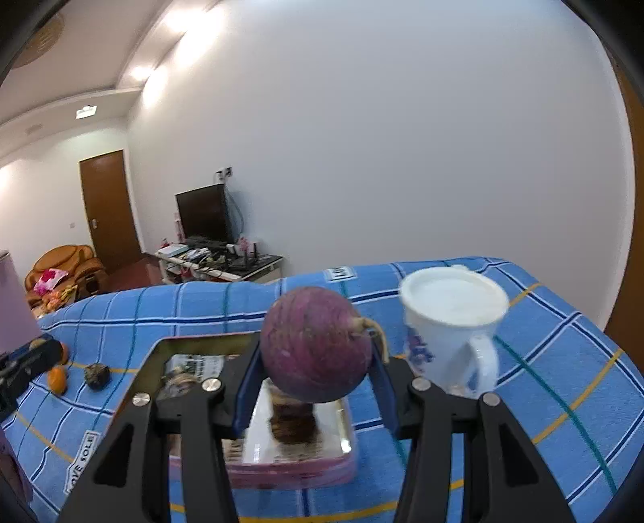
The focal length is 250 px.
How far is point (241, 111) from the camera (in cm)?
137.4
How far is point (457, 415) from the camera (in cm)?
6.2
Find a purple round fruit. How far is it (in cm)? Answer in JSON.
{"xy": [314, 338], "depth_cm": 8.5}
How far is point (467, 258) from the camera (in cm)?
32.7
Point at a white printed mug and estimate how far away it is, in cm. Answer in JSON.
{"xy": [455, 307], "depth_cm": 17.0}
